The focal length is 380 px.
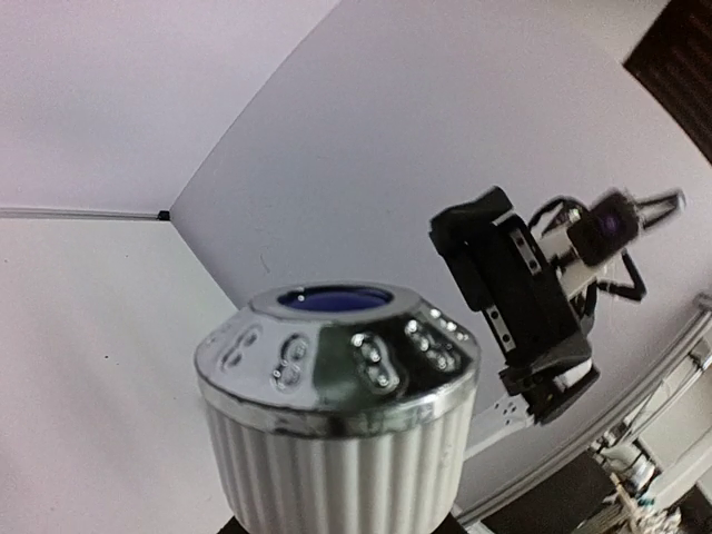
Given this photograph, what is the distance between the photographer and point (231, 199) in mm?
853

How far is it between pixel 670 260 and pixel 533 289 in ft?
1.98

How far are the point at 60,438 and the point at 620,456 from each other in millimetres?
2149

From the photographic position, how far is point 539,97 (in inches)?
24.74

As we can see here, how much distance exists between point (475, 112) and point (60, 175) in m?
0.81

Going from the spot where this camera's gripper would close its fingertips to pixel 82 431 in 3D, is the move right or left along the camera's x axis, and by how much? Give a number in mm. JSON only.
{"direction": "left", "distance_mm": 323}

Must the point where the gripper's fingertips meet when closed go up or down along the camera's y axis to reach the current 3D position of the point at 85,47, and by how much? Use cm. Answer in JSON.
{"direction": "up", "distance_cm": 37.8}

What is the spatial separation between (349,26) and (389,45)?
11.1 cm

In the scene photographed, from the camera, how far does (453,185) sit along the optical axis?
70.0 centimetres

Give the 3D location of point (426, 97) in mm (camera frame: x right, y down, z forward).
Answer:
(161, -327, 702)

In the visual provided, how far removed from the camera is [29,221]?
0.50 metres

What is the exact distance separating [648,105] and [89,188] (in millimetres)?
1146

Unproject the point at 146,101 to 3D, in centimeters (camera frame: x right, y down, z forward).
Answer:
(-37.8, -29.9, 60.5)

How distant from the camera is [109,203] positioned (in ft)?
2.36

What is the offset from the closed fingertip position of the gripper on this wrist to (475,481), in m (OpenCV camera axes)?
(0.287, 0.439, 0.617)

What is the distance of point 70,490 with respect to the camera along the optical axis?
11.26 inches

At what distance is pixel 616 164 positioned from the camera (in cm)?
58.8

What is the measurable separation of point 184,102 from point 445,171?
546mm

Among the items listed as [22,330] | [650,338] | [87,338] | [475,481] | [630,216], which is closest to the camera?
[630,216]

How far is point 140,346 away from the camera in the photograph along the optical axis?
0.54m

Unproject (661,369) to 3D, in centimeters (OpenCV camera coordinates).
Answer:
(62.9, 21.9, 55.3)

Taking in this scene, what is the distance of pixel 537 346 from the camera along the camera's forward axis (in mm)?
240

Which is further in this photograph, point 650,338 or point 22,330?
point 650,338

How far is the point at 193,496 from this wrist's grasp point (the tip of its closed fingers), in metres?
0.45

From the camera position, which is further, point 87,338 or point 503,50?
point 503,50

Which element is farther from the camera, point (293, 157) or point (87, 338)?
point (293, 157)

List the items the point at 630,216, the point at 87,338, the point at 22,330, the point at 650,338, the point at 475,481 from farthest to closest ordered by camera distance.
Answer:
the point at 475,481, the point at 650,338, the point at 87,338, the point at 22,330, the point at 630,216
